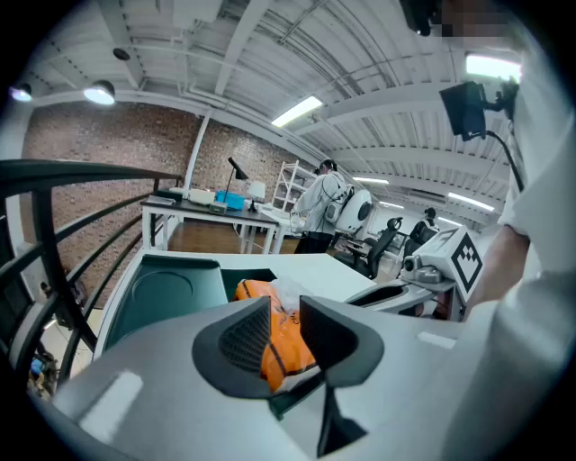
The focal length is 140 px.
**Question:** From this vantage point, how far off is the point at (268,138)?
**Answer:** 117.8 inches.

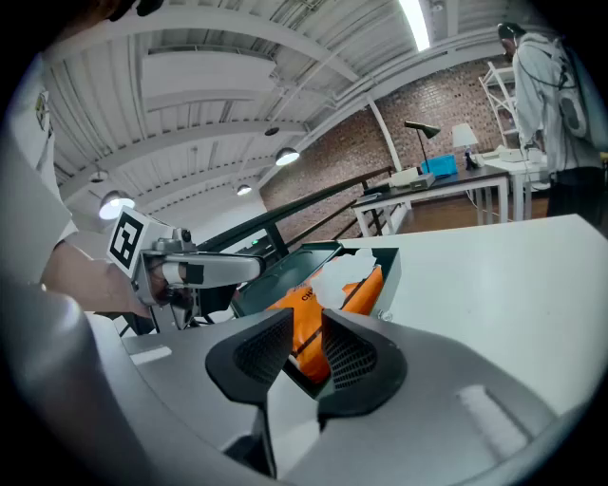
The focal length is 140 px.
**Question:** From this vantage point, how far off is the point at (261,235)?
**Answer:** 233.6 inches.

